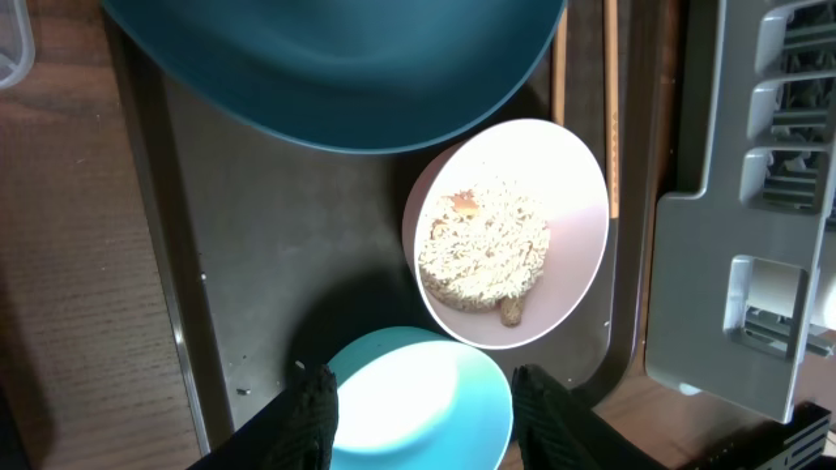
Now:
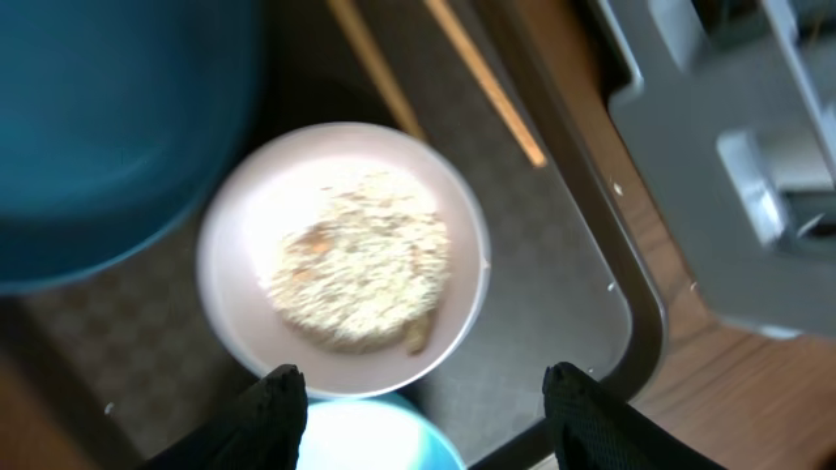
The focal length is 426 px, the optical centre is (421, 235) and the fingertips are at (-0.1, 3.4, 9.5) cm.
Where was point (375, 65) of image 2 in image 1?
[559, 87]
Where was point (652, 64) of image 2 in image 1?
[717, 189]
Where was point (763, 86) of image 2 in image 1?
[790, 240]
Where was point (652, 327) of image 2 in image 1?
[620, 360]
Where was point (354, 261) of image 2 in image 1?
[488, 233]
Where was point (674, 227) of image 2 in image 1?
[655, 297]
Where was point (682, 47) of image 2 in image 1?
[748, 189]
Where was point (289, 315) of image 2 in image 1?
[418, 255]
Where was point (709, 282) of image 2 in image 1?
[658, 344]
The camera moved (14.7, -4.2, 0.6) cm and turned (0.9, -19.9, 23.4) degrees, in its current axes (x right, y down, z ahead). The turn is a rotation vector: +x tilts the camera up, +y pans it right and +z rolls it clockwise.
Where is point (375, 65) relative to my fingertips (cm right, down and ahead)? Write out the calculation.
In image 1: (559, 87)
Lens distortion: small
Without the rotation = (559, 87) rotated by (-0.9, 19.9, -23.4) degrees = (657, -12)
Shift in x = 657 - 375 = 282 px
Pixels from centre = 657 - 421 = 236 px
Depth = (focal length * move right - pixels from centre * move ahead) / shift = (426 * 14.7 - 236 * 0.6) / 282 = (6262.2 - 141.6) / 282 = 6120.6 / 282 = 21.7 cm
Right of the camera = (x - centre x) * depth / focal length = (375 - 421) * 21.7 / 426 = -2.3 cm
Down from the camera = (y - centre y) * depth / focal length = (65 - 235) * 21.7 / 426 = -8.7 cm
From the fingertips = (right, down, depth) - fingertips = (-2.3, -8.7, 21.7) - (-0.1, 3.4, 9.5) = (-2.2, -12.1, 12.2) cm
Between the fingers? no
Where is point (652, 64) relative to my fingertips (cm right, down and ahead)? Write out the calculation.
In image 1: (717, 189)
Lens distortion: small
Without the rotation = (717, 189) rotated by (-0.9, 19.9, -23.4) degrees = (946, -16)
Shift in x = 946 - 652 = 294 px
Pixels from centre = 946 - 421 = 525 px
Depth = (focal length * move right - pixels from centre * move ahead) / shift = (426 * 14.7 - 525 * 0.6) / 294 = (6262.2 - 315) / 294 = 5947.2 / 294 = 20.2 cm
Right of the camera ~ 11.1 cm
Down from the camera ~ -8.2 cm
From the fingertips = (right, down, depth) - fingertips = (11.1, -8.2, 20.2) - (-0.1, 3.4, 9.5) = (11.2, -11.6, 10.7) cm
Between the fingers? no
